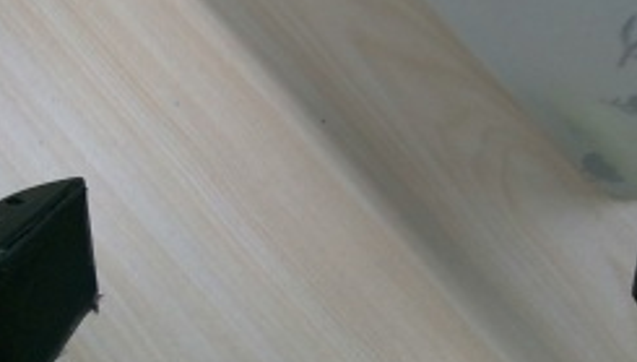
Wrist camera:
Straight-line distance, the surface at (599, 290) to the surface at (539, 35): 5.0 in.
Along the camera's viewing axis, the surface at (347, 6) is 10.6 in out.
The range from the camera to the surface at (393, 295) is 10.2 in.
The surface at (536, 227) appears at a camera distance of 10.3 in.
As the crow flies, the surface at (568, 97) to the surface at (393, 295) is 4.4 in.
The surface at (539, 35) is at a depth of 8.2 in.
In this image, the depth of the surface at (568, 97) is roughly 8.8 in.
